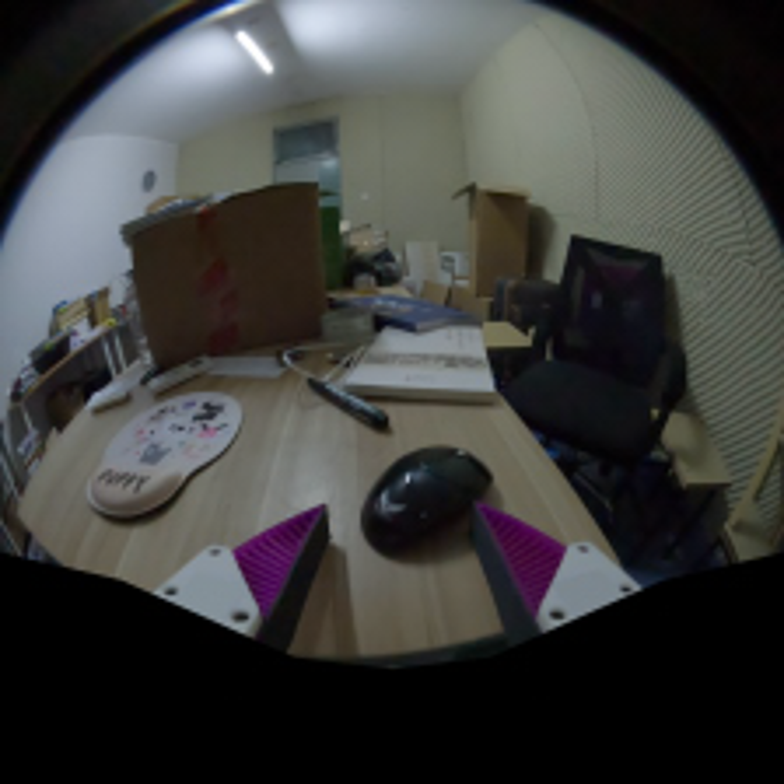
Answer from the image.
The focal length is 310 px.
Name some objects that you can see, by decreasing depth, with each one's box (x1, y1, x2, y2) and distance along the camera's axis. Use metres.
- brown cardboard box: [420, 280, 452, 304]; 2.896 m
- brown cardboard box: [448, 284, 494, 322]; 2.415 m
- brown cardboard box: [452, 182, 528, 298]; 1.783 m
- black office chair: [504, 234, 686, 508]; 0.980 m
- blue book: [336, 294, 480, 332]; 0.614 m
- brown cardboard box: [133, 182, 326, 368]; 0.505 m
- white book: [343, 326, 497, 402]; 0.412 m
- black pen: [308, 378, 388, 430]; 0.322 m
- white mouse pad: [88, 392, 242, 518]; 0.262 m
- black computer mouse: [360, 448, 494, 553]; 0.191 m

